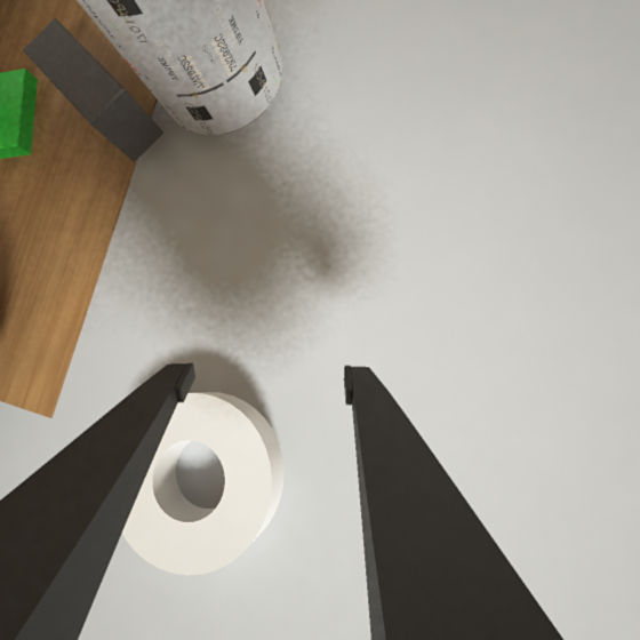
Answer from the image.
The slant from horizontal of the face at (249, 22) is 90 degrees.
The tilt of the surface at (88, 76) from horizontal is 0 degrees.
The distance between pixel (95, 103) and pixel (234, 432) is 160 mm.
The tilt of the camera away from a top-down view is 13 degrees.
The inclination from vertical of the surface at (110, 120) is 0 degrees.
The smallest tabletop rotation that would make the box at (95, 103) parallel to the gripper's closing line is 46 degrees.
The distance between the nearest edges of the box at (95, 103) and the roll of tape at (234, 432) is 127 mm.
